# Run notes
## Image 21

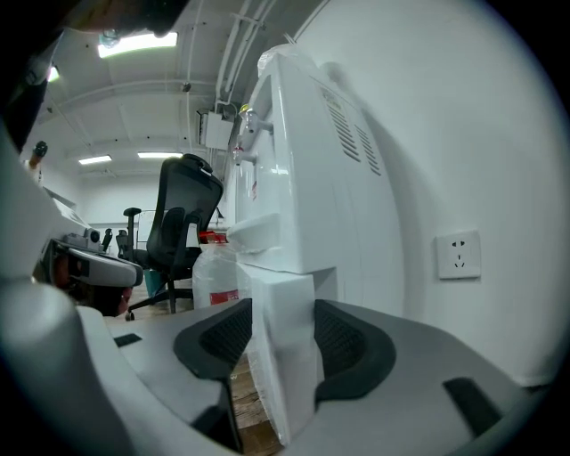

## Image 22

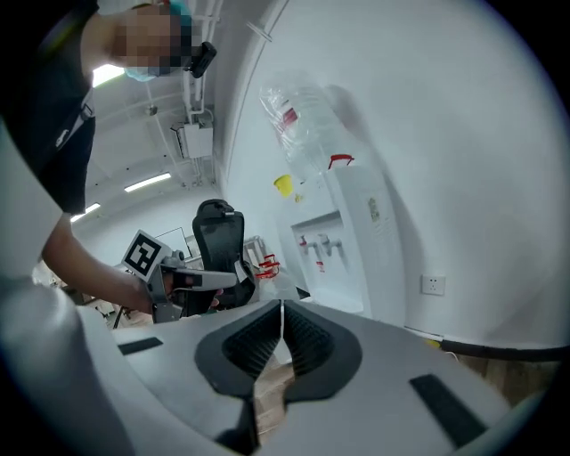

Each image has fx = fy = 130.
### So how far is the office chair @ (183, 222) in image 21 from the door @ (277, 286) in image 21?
89.8 cm

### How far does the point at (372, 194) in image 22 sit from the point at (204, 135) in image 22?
287.9 cm

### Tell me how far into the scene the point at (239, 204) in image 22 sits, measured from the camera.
244.2 cm

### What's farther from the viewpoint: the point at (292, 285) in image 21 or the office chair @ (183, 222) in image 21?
the office chair @ (183, 222) in image 21

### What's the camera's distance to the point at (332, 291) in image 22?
45.7 cm

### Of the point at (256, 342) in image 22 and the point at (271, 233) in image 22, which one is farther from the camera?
the point at (271, 233) in image 22

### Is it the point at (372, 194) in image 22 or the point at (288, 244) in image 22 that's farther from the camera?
the point at (288, 244) in image 22

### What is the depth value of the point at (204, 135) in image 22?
194.0 cm

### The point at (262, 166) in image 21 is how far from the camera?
26.2 cm

